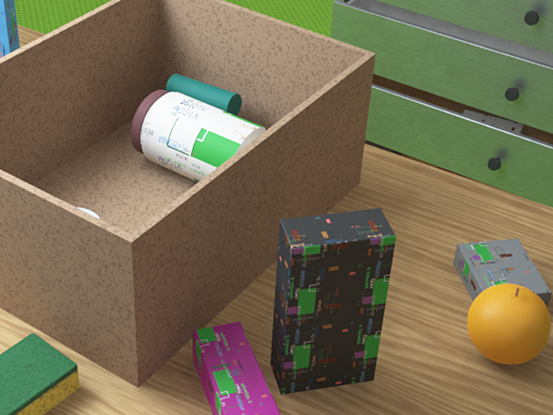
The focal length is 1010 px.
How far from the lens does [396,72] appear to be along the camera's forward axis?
7.013ft

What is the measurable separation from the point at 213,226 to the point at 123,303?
0.114 meters

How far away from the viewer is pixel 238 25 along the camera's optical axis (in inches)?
45.65

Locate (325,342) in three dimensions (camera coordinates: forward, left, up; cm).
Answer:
(88.5, -4.3, -11.8)

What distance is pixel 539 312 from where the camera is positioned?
3.034 ft

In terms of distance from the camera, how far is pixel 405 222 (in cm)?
112.6

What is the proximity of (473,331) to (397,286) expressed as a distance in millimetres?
121

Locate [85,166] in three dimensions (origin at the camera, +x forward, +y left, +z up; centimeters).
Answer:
(117.5, 22.2, 4.8)

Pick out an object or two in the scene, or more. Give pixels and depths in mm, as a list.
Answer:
- box (330, 299): 854 mm
- cylinder (206, 93): 1171 mm
- sponge (17, 381): 869 mm
- jar (188, 133): 1110 mm

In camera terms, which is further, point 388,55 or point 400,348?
point 388,55

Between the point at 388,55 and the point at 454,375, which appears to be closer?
the point at 454,375

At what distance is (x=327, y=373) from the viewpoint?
0.910 m

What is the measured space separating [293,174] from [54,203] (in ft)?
0.886

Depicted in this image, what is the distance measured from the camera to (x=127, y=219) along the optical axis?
1100 millimetres

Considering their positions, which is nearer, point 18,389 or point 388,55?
point 18,389

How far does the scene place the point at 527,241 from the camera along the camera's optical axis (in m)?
1.110

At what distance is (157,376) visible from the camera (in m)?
0.923

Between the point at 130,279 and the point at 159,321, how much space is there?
0.077 meters
